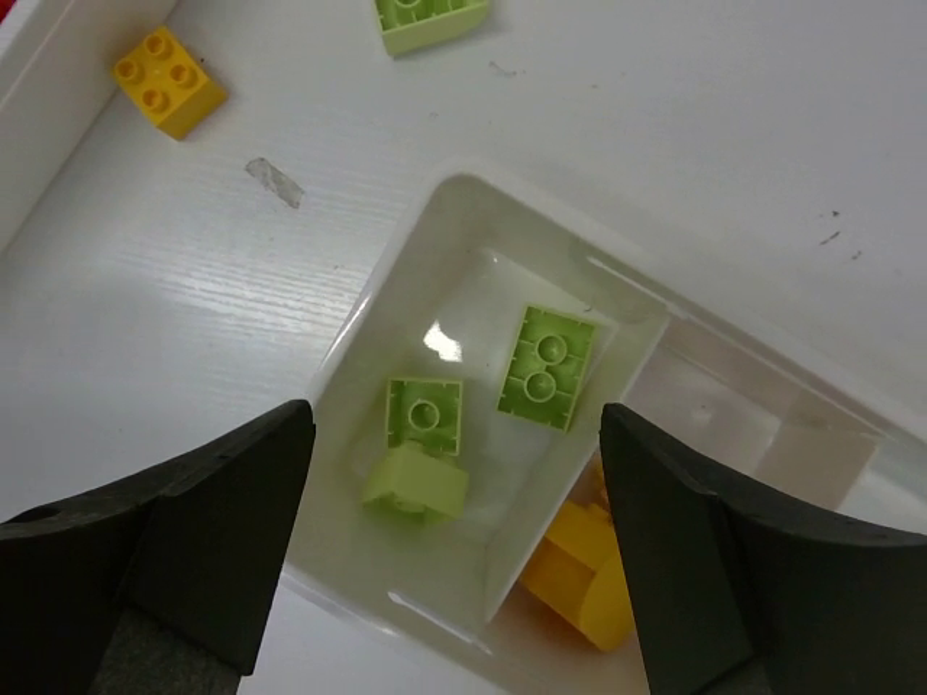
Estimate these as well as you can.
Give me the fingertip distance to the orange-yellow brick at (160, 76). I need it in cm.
Looks like 20.9 cm.
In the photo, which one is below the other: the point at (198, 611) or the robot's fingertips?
In the photo, the point at (198, 611) is below the robot's fingertips.
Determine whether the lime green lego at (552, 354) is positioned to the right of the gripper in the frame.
yes
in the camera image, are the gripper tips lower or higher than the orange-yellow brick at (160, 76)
The gripper tips are lower in the camera image.
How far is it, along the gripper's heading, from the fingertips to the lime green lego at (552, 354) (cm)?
6.9 cm from the fingertips.
